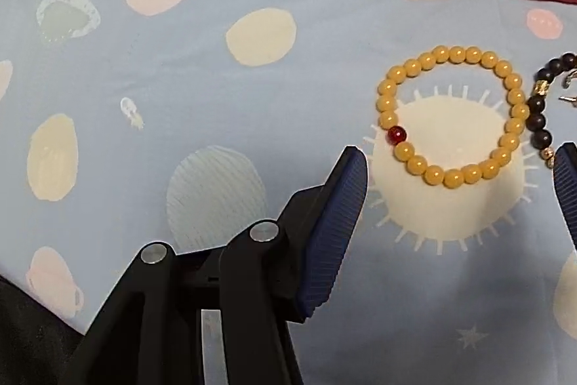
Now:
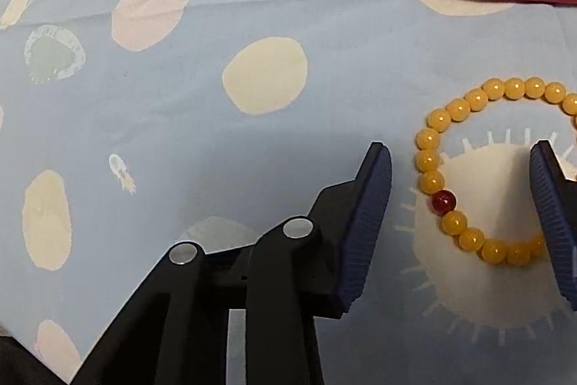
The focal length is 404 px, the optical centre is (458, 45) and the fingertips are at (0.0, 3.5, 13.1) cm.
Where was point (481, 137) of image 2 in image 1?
[429, 90]
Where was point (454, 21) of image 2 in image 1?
[413, 3]
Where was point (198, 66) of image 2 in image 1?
[204, 29]
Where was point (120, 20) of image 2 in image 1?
out of view
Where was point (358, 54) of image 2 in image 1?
[336, 24]
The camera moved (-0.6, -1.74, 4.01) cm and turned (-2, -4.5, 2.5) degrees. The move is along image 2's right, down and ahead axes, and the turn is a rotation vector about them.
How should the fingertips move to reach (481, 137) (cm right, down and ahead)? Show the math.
Same point in image 1: (429, 90)
Lens distortion: small
Without the rotation = (429, 90) rotated by (2, 4.5, -2.5) degrees = (462, 76)
Parallax in y = 76 - 137 = -61 px
Pixels from centre = 76 - 45 = 31 px
Depth = (focal length × move down - pixels from centre × move ahead) / parallax = (404 × (-1.74) - 31 × 4.01) / (-61) = (-702.96 - 124.31) / (-61) = -827.27 / (-61) = 13.6 cm
Right of the camera = (x - centre x) × depth / focal length = (481 - 458) × 13.6 / 404 = 0.8 cm
Down from the camera = (y - centre y) × depth / focal length = (137 - 45) × 13.6 / 404 = 3.1 cm
Offset = (right, down, depth) - fingertips = (0.8, 3.1, 13.6) - (0.0, 3.5, 13.1) = (0.8, -0.4, 0.5) cm
If I closed now, would that point be between the fingertips? maybe
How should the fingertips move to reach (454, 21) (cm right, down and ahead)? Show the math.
Same point in image 1: (413, 3)
Lens distortion: small
Without the rotation = (413, 3) rotated by (2, 4.5, -2.5) degrees = (443, -10)
Parallax in y = -10 - 21 = -31 px
Pixels from centre = -10 - 45 = -55 px
Depth = (focal length × move down - pixels from centre × move ahead) / parallax = (404 × (-1.74) - (-55) × 4.01) / (-31) = (-702.96 - (-220.55)) / (-31) = -482.41 / (-31) = 15.6 cm
Right of the camera = (x - centre x) × depth / focal length = (454 - 458) × 15.6 / 404 = -0.2 cm
Down from the camera = (y - centre y) × depth / focal length = (21 - 45) × 15.6 / 404 = -0.9 cm
Offset = (right, down, depth) - fingertips = (-0.2, -0.9, 15.6) - (0.0, 3.5, 13.1) = (-0.2, -4.4, 2.5) cm
If I closed now, would that point be between the fingertips? no
